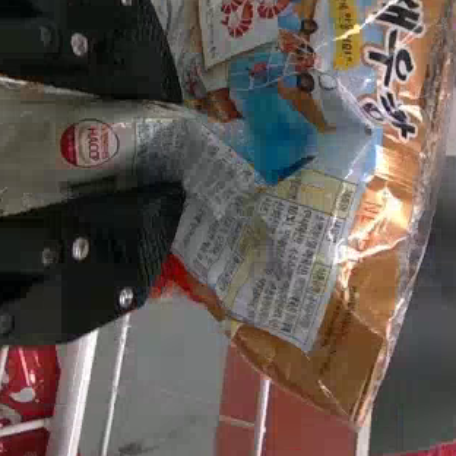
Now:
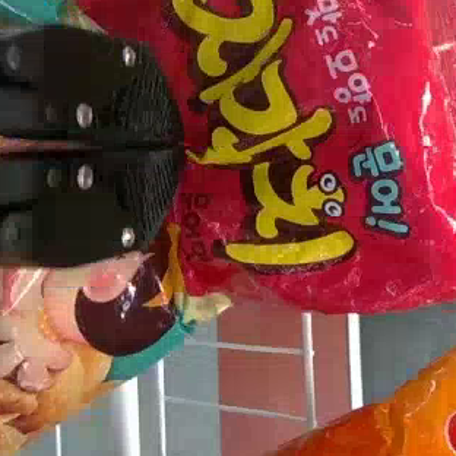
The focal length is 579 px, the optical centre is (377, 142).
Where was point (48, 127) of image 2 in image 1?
on the gripper
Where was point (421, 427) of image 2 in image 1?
out of view
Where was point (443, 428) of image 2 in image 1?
out of view
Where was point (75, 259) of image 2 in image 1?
on the gripper
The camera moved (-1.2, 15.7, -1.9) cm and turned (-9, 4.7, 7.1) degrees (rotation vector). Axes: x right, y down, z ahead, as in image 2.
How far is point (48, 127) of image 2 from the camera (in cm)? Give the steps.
Match in image 1: it moves with the camera, so can't triangulate
Depth ≈ 11.6 cm
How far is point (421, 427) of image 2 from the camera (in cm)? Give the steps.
Match in image 1: out of view, so can't triangulate
Depth ≈ 18.9 cm
